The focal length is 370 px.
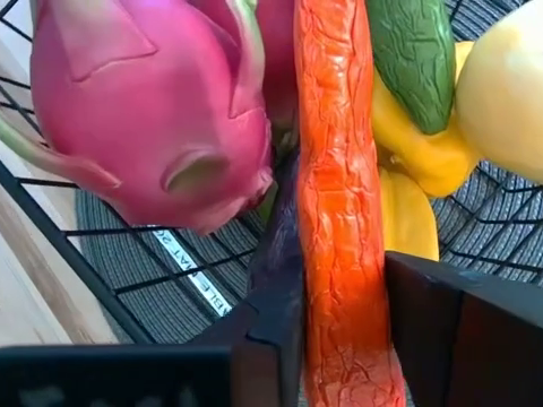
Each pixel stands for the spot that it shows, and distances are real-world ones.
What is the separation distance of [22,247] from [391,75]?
287mm

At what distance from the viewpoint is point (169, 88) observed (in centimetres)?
12.9

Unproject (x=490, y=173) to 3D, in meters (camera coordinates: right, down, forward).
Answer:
(0.140, -0.019, 0.219)

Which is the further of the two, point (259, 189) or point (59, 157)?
point (259, 189)

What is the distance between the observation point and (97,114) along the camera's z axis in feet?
0.418

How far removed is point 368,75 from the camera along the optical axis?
0.309 feet

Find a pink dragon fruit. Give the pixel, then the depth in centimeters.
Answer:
[155, 113], 12.8 centimeters

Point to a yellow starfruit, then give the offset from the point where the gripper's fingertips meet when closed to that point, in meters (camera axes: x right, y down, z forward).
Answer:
(410,153), offset (0.044, -0.043, 0.061)

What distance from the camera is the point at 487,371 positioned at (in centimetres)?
4.9

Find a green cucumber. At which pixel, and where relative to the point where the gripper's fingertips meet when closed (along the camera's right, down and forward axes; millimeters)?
(415, 57), offset (36, -78, 34)

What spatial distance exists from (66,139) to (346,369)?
118 millimetres

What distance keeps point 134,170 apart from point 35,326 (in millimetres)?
209

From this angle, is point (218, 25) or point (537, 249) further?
point (537, 249)

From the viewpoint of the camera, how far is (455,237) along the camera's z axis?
218mm

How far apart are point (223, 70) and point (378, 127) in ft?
0.246

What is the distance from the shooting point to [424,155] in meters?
0.167

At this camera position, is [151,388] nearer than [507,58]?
Yes

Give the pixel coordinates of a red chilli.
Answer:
[329,170]

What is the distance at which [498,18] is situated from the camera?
233 mm

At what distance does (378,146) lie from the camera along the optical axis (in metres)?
0.178

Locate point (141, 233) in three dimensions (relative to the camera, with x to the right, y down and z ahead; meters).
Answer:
(-0.091, 0.021, 0.268)
